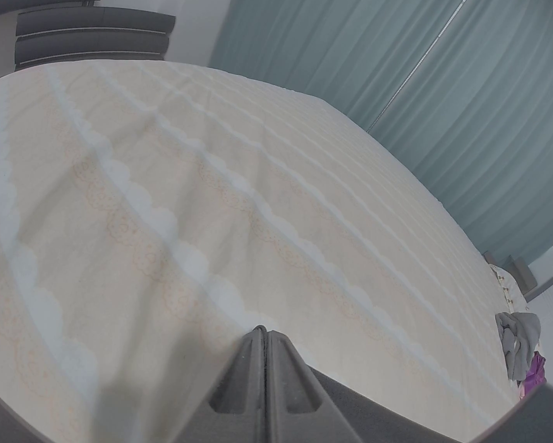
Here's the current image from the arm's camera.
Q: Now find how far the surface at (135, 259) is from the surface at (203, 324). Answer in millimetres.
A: ~49 millimetres
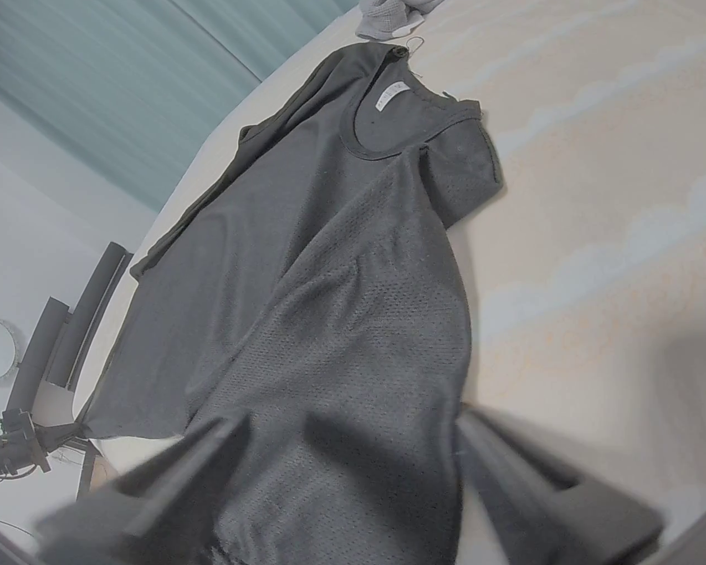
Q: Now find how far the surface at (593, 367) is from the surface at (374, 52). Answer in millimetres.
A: ~334 millimetres
